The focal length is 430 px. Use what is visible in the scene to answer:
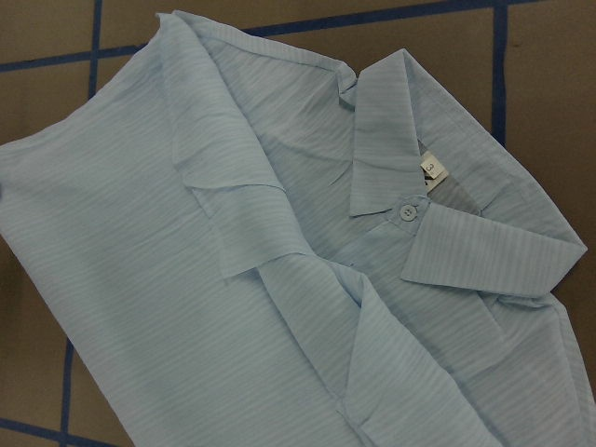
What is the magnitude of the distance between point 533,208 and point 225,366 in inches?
10.39

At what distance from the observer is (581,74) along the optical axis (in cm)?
30.8

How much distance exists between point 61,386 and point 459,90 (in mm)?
456

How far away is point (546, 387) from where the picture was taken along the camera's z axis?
0.952 ft

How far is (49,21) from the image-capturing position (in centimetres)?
47.2

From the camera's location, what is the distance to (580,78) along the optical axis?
1.011 feet

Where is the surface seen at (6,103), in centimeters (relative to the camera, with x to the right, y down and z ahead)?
(-32.8, -13.3, 48.2)

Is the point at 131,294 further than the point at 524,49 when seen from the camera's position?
Yes

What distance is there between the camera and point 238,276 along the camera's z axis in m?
0.359

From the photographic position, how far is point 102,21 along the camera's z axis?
448mm

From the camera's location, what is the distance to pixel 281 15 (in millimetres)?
384

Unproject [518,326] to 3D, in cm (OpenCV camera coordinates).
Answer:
(15.2, 7.3, 29.9)

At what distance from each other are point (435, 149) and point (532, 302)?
0.129 meters

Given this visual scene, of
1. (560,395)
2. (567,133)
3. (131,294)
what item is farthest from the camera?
(131,294)

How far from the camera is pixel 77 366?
421 mm

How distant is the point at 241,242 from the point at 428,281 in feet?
0.491

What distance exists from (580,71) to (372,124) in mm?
151

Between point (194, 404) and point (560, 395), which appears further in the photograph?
point (194, 404)

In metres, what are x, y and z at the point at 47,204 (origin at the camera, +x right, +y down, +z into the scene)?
(-0.254, -0.018, 0.433)

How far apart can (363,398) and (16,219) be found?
387 mm

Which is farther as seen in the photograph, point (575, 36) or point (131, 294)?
point (131, 294)

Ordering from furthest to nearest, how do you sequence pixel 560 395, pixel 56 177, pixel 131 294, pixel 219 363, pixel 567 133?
pixel 56 177, pixel 131 294, pixel 219 363, pixel 567 133, pixel 560 395

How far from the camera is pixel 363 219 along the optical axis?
1.124 feet
